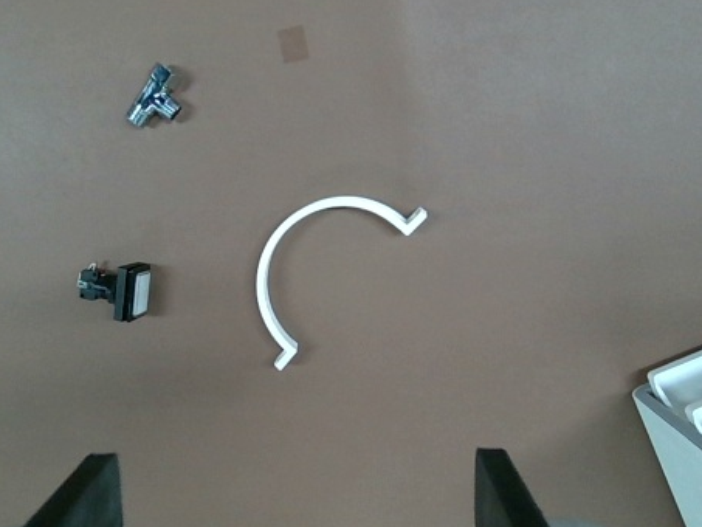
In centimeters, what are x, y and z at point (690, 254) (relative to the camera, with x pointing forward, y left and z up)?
(56.7, -31.8, 0.8)

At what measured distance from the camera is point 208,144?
543 millimetres

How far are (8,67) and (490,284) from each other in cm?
48.6

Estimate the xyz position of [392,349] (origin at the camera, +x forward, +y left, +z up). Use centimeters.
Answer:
(57.8, -3.9, -8.1)

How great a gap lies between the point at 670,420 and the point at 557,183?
0.226 m

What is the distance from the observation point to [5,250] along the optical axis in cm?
55.6

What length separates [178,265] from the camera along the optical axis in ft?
1.842

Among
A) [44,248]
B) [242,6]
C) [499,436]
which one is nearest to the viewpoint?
[242,6]

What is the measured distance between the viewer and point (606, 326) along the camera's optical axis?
57.8 cm

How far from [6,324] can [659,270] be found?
2.041ft

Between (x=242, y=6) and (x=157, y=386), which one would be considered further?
(x=157, y=386)

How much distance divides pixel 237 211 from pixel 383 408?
235mm

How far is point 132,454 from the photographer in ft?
1.940

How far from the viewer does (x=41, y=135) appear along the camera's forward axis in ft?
1.768

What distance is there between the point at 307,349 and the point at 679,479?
359 millimetres

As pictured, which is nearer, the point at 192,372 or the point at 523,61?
the point at 523,61

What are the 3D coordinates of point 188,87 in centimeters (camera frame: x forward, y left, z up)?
(53.4, 14.8, 16.0)

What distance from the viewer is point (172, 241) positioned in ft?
1.828

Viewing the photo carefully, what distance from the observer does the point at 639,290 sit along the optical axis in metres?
0.572

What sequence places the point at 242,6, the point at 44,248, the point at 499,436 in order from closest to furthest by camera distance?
the point at 242,6
the point at 44,248
the point at 499,436

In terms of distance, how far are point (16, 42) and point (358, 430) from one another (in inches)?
18.92

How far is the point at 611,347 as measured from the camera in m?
0.582
